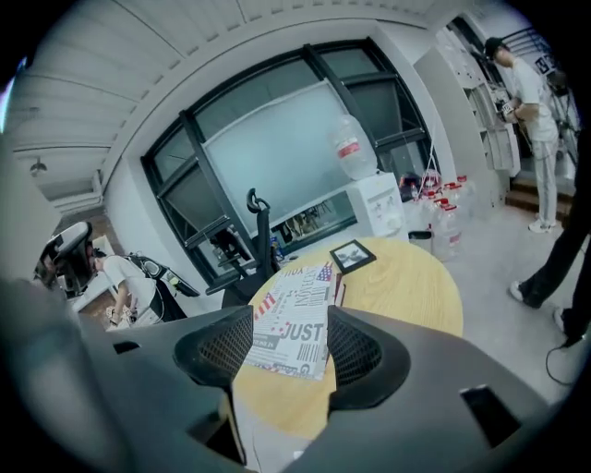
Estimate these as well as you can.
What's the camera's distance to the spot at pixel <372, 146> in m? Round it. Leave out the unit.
1.2
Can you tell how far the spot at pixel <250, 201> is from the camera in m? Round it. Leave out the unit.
0.9
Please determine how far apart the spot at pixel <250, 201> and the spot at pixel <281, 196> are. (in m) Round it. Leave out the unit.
0.6
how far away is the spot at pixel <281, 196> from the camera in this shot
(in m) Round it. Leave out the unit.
1.5
